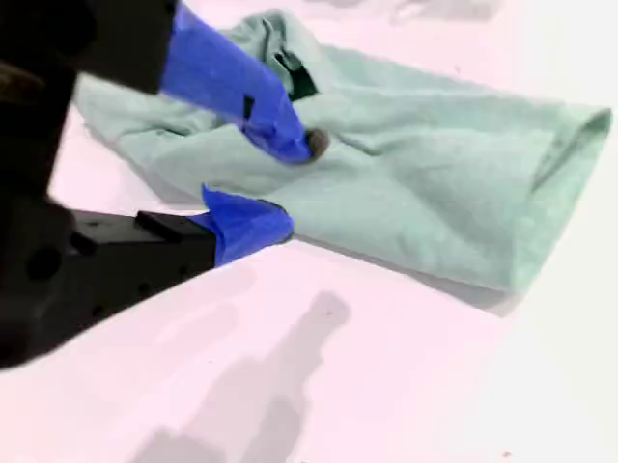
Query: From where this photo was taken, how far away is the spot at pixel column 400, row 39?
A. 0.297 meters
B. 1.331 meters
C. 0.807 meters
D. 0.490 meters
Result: A
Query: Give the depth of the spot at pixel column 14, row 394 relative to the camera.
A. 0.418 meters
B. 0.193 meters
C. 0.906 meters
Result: B
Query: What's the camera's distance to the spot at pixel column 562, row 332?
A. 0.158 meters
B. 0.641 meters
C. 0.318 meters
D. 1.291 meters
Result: A
